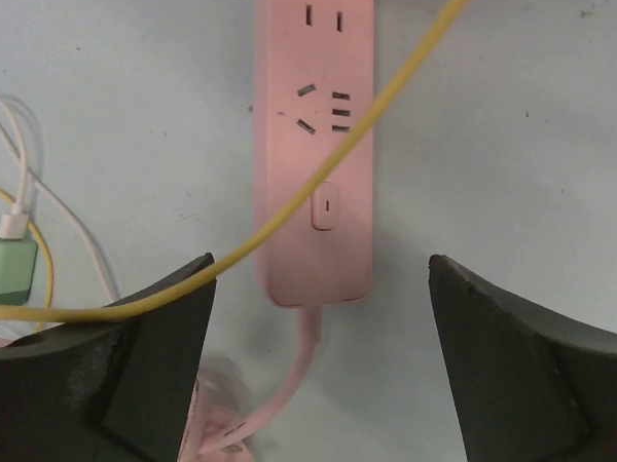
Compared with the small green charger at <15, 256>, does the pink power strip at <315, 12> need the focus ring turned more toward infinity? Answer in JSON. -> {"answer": "no"}
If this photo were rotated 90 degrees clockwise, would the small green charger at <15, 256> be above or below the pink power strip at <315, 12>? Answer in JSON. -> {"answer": "above"}
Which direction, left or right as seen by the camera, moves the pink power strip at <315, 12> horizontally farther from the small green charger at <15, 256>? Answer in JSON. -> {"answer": "right"}
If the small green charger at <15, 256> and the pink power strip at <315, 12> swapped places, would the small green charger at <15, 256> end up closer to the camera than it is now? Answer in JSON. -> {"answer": "yes"}
